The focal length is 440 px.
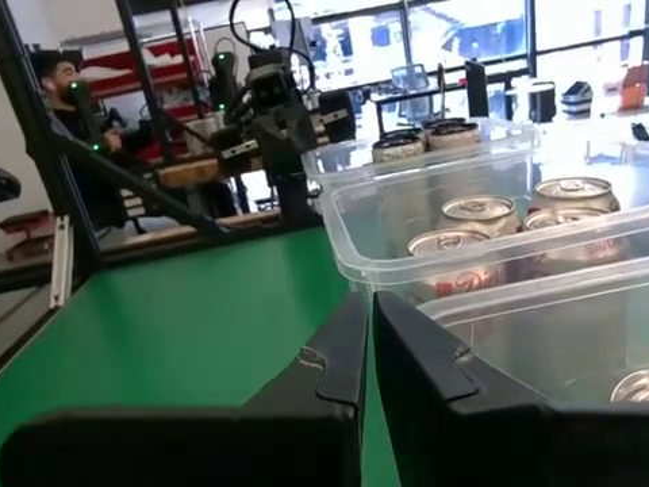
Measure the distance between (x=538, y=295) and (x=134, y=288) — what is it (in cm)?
59.3

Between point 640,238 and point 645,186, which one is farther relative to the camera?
point 645,186

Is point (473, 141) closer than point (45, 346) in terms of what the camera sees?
Yes

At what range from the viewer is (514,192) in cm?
37.8

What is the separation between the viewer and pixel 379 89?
3.56m

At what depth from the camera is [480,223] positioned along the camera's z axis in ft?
1.03

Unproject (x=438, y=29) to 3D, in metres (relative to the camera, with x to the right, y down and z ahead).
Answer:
(0.923, -1.730, 3.513)

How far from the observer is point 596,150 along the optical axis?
366 mm

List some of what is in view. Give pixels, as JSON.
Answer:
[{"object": "person", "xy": [60, 81]}]

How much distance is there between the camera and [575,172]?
36.8 centimetres

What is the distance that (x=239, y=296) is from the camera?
1.819ft

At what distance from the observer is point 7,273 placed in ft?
2.58

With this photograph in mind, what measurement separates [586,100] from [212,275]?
383.7cm

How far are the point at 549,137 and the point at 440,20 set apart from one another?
361.8 centimetres

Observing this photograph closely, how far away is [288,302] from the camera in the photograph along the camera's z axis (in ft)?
1.70

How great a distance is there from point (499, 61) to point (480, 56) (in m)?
0.16

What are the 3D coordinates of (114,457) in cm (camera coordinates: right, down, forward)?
(-1.7, 1.8, 3.6)
